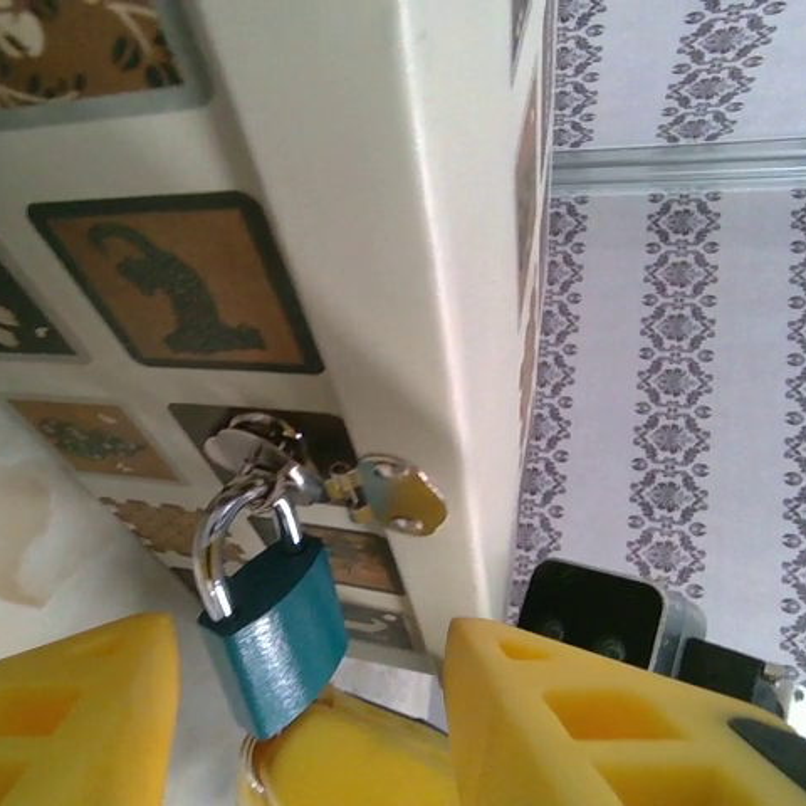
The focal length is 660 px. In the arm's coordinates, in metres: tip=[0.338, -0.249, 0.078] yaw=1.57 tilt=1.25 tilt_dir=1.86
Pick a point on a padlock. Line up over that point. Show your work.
Padlock: at (272, 630)
Where the gripper would land: (220, 632)
Gap right in the picture ≈ 0.007 m
Gap up in the picture ≈ -0.003 m
Picture right, in the arm's axes = (cos(yaw), sin(yaw)) = (cos(1.57), sin(1.57)) = (0.001, 1.000)
Picture up, in the arm's axes = (-sin(yaw), cos(yaw)) = (-1.000, 0.001)
Move = gap right * picture right + gap up * picture up = 0.007 * (0.001, 1.000) + (-0.003) * (-1.000, 0.001) = (0.003, 0.007) m
Goal = tip + move = (0.338, -0.249) + (0.003, 0.007) = (0.341, -0.242) m
Distance to move = sqrt(0.003^2 + 0.007^2) = 0.008 m
Lined up already (within 0.02 m)? 0.008 < 0.02, so yes
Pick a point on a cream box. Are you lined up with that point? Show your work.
Cream box: at (334, 202)
Where the gripper would land: (220, 632)
Gap right in the picture ≈ -0.018 m (measured in the arm's xy plane; from this camera angle, the point appears right of the landing spot)
Gap up in the picture ≈ 0.058 m
Picture right, in the arm's axes = (cos(yaw), sin(yaw)) = (cos(1.57), sin(1.57)) = (0.001, 1.000)
Picture up, in the arm's axes = (-sin(yaw), cos(yaw)) = (-1.000, 0.001)
Move = gap right * picture right + gap up * picture up = -0.018 * (0.001, 1.000) + 0.058 * (-1.000, 0.001) = (-0.058, -0.018) m
Goal = tip + move = (0.338, -0.249) + (-0.058, -0.018) = (0.280, -0.267) m
Distance to move = sqrt((-0.058)^2 + (-0.018)^2) = 0.061 m
Lined up (within 0.02 m)? 0.061 >= 0.02, so no
